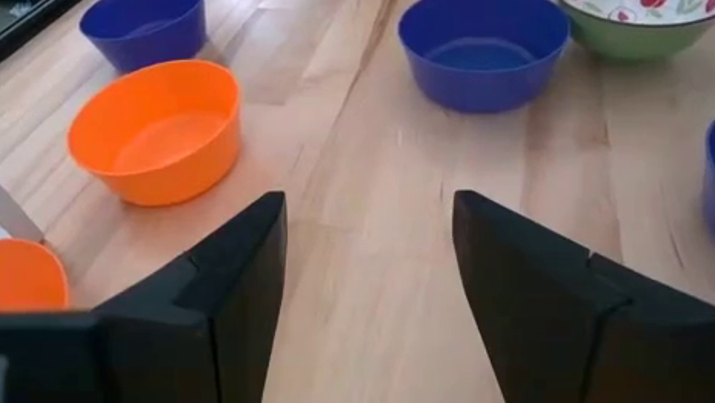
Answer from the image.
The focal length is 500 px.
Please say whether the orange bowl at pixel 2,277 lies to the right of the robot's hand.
No.
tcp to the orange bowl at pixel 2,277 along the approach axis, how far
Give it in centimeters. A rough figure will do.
14
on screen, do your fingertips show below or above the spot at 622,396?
Above.
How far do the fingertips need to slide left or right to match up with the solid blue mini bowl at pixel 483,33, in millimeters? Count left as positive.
-121
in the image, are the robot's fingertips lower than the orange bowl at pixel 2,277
No.
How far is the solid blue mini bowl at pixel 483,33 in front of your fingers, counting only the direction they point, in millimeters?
331
